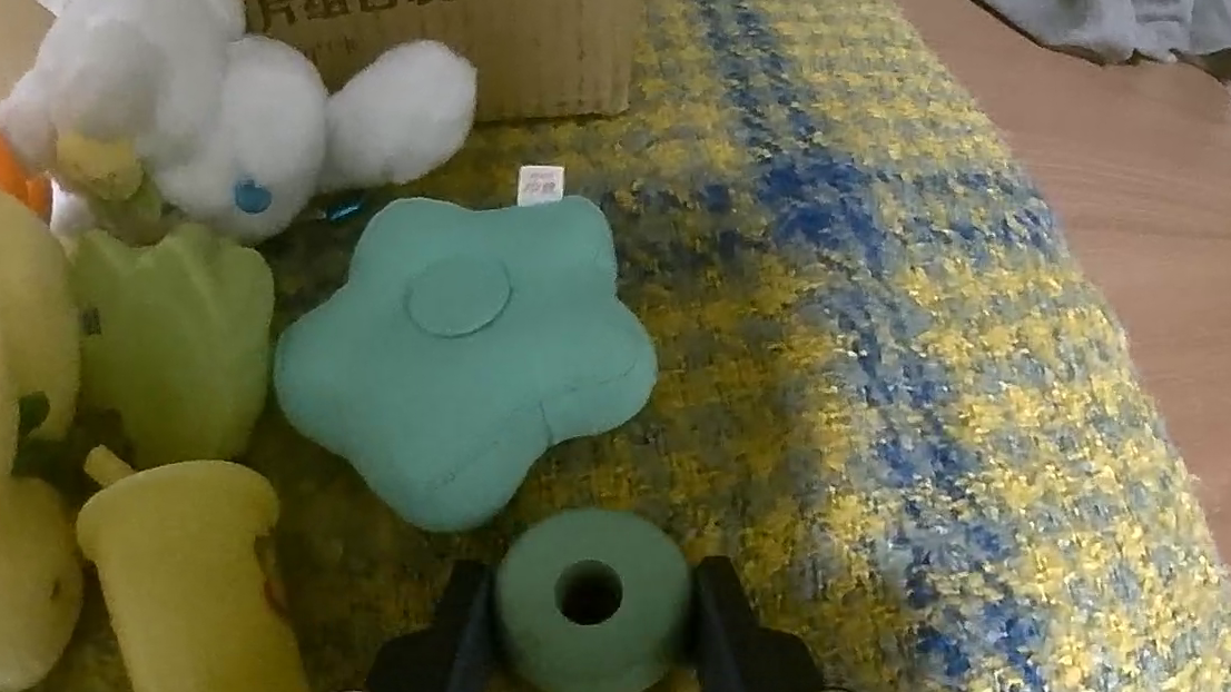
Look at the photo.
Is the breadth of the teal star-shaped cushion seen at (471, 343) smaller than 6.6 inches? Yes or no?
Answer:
Yes.
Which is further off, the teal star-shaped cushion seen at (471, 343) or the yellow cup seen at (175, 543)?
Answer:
The teal star-shaped cushion.
